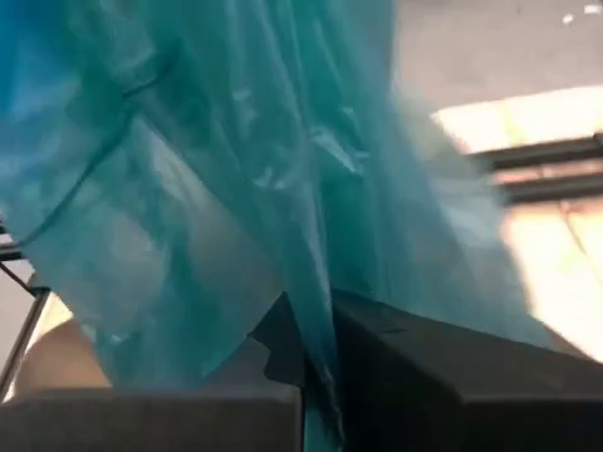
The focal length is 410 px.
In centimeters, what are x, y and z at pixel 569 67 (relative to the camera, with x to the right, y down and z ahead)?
(115.6, -69.0, 186.4)

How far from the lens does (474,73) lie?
194.6 cm

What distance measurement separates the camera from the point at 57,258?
4.68 inches

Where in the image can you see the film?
(236,188)

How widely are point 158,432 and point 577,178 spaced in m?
0.55

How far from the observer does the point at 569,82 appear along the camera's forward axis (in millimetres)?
1804

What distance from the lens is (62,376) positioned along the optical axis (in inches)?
7.14

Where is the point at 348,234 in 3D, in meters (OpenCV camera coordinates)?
(0.011, 0.002, 0.099)

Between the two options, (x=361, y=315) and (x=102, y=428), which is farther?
(x=361, y=315)

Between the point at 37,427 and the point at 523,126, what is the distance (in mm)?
622

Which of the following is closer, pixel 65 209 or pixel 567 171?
pixel 65 209

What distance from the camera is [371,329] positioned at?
0.221ft

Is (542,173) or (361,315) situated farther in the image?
(542,173)

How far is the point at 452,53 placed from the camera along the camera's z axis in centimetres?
207.5

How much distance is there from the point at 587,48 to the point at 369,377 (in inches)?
94.28

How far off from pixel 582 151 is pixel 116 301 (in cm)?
54.4

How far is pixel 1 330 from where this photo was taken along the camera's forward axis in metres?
1.42

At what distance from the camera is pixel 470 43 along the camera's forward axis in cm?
210.4
